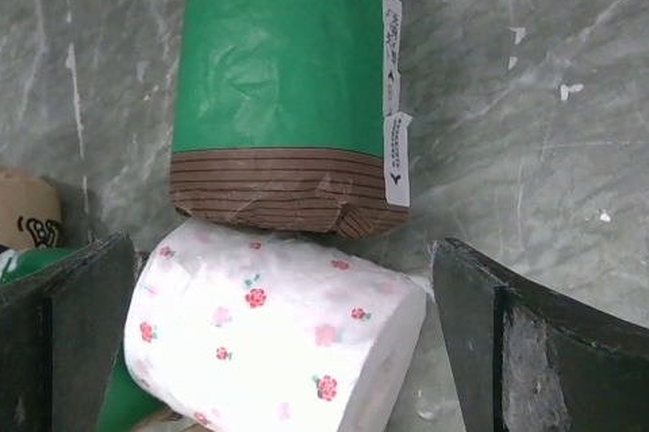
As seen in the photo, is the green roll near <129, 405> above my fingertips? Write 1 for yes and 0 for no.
0.
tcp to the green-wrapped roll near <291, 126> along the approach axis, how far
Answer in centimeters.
About 8.3 centimeters.
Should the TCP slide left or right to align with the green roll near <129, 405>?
I'd say left.
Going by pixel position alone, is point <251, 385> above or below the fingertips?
In the shot, point <251, 385> is below the fingertips.
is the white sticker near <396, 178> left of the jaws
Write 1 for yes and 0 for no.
0
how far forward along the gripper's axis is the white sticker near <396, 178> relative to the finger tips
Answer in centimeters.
8.2 centimeters in the pointing direction.
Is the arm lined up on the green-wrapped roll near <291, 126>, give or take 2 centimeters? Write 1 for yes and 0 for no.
0
